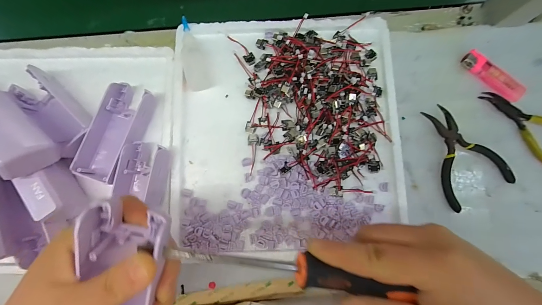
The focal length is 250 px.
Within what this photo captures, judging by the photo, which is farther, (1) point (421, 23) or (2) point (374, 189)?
(1) point (421, 23)

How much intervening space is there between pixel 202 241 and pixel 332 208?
0.478ft

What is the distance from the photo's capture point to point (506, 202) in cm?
28.6

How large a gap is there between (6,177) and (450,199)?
0.448 metres

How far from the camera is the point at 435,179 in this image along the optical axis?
289mm

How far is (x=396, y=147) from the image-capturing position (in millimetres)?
274

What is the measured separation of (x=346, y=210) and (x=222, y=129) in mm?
168

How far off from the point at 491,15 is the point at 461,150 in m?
0.181

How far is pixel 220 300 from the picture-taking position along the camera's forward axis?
0.899 feet

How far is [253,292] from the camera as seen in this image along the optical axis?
0.275m

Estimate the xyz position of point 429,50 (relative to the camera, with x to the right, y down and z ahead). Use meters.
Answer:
(0.199, -0.128, 0.312)

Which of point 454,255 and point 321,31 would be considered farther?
point 321,31

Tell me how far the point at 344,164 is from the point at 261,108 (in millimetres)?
112

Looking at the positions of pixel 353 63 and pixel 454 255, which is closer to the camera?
pixel 454 255

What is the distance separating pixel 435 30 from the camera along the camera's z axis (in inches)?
12.40

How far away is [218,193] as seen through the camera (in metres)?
0.278

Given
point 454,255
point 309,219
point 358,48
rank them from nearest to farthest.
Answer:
point 454,255
point 309,219
point 358,48

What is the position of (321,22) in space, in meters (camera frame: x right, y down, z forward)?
(0.061, -0.156, 0.298)

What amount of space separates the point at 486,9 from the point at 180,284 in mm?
504

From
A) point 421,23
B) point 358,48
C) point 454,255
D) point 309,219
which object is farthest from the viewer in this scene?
point 421,23

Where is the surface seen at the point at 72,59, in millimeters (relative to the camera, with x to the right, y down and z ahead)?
(-235, -111, 294)

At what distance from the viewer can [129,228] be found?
0.536 ft

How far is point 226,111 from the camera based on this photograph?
291 mm
